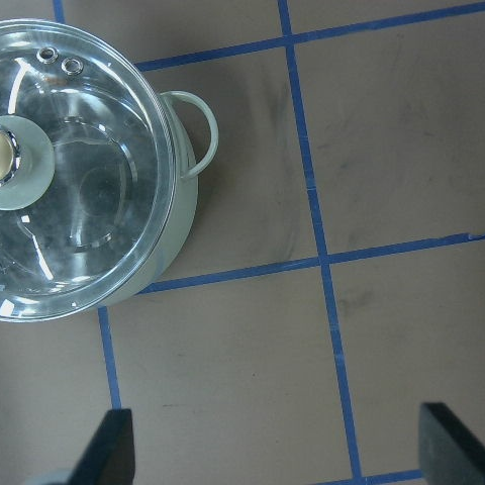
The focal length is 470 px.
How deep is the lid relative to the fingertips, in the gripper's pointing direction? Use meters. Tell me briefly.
Estimated 0.188 m.
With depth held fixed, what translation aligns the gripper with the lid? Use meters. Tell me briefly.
It needs 0.153 m to the left and 0.102 m up.
